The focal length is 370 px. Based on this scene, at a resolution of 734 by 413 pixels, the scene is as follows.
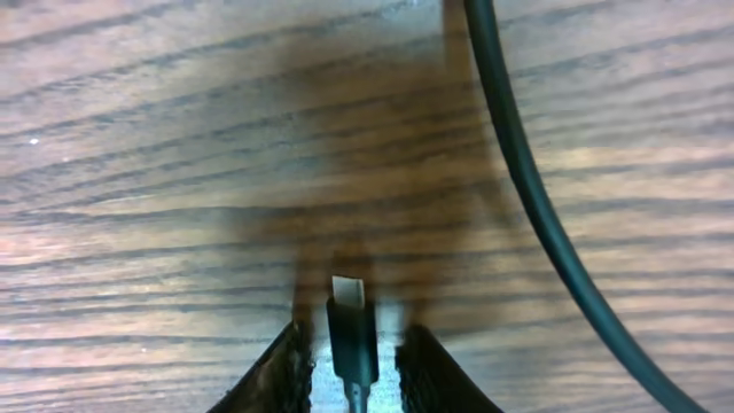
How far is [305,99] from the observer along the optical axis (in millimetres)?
80

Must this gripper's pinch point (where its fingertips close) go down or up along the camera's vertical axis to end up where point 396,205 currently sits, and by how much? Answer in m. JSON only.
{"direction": "up", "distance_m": 0.035}

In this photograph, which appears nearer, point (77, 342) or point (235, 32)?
point (235, 32)

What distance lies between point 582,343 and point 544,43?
0.252ft

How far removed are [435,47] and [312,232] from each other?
0.049m

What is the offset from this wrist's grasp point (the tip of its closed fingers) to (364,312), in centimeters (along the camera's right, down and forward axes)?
(0.0, -0.8, -0.3)

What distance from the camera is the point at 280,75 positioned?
0.078 m

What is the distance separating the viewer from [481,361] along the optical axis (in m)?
0.101

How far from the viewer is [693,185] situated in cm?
8.5

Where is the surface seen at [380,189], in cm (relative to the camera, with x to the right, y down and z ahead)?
(0.4, -0.3, 8.6)

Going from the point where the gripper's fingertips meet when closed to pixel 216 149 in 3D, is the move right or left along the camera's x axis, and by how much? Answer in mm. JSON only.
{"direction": "left", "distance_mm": 33}

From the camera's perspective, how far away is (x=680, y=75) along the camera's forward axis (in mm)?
78

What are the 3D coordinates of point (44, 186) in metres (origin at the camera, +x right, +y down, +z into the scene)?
(-0.075, -0.004, 0.087)

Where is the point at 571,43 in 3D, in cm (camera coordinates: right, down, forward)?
(4.3, -3.3, 7.6)

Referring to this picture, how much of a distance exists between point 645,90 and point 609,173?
19 mm

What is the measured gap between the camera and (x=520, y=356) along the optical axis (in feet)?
0.328

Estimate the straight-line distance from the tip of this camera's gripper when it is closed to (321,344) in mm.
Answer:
12

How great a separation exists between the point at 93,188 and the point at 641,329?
14.2 cm

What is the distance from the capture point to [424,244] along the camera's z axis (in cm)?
9.0

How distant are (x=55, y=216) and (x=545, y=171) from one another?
11.6 cm

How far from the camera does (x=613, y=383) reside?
10.2cm

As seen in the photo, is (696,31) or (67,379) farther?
(67,379)

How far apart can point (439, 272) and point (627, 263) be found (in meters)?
0.046

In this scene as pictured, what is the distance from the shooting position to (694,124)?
81 mm

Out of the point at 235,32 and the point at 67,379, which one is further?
the point at 67,379
